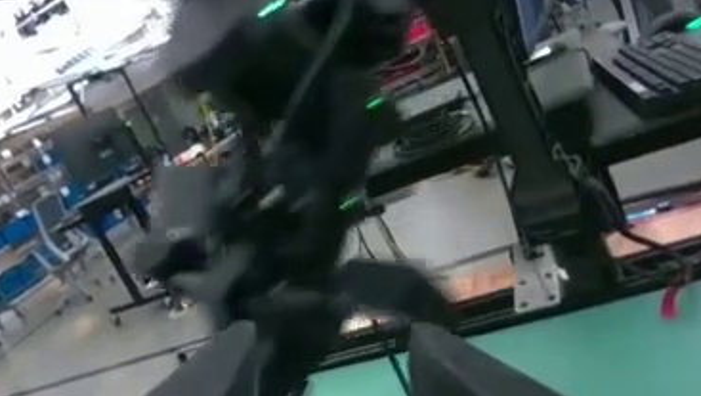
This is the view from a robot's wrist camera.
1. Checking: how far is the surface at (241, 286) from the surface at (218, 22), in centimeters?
12.9 centimeters
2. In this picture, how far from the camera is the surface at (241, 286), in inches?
12.0 inches
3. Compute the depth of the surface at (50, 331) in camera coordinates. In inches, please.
205.3 inches
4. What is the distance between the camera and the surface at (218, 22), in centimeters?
29.8 centimeters
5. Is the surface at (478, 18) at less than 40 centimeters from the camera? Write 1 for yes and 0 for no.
0
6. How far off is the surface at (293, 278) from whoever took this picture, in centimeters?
30.4 centimeters
